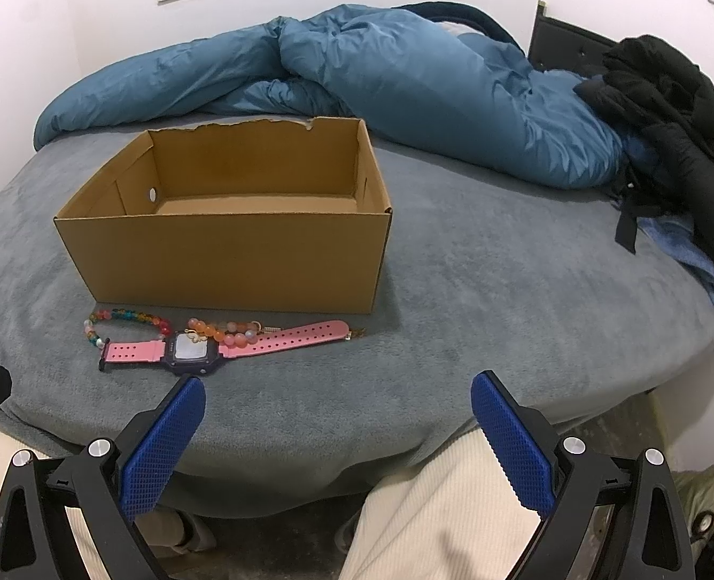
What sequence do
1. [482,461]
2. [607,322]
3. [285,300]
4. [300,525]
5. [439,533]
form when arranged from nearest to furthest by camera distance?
[439,533] < [482,461] < [285,300] < [607,322] < [300,525]

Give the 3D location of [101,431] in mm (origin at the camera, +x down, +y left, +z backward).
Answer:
(119, 211, -193)

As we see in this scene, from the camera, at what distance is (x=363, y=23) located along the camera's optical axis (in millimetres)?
495

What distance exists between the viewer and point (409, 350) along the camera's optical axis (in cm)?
27.8

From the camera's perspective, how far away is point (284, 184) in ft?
1.40

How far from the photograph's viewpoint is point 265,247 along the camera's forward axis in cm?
23.6

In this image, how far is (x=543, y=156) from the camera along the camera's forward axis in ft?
1.52

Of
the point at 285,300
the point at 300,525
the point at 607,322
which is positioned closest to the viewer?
the point at 285,300

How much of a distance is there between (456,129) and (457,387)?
431mm

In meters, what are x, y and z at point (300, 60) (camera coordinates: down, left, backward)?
(-0.478, 0.111, -0.553)

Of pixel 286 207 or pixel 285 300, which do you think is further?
pixel 286 207

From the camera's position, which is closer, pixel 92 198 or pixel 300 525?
pixel 92 198

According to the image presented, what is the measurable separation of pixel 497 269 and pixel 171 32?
2149 millimetres

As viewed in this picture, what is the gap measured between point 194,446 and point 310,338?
0.13 metres

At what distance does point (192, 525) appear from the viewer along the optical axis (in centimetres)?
44.5

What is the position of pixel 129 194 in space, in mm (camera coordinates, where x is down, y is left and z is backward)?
(-119, 282, -325)

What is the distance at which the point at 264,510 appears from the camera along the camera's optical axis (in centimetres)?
44.7

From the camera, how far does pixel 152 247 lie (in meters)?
0.23

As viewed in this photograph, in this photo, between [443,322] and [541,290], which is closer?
[443,322]

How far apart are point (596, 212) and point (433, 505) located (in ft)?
1.99

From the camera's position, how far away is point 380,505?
26.8 centimetres

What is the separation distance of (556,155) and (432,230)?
31.2 cm

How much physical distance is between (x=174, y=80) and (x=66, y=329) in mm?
659
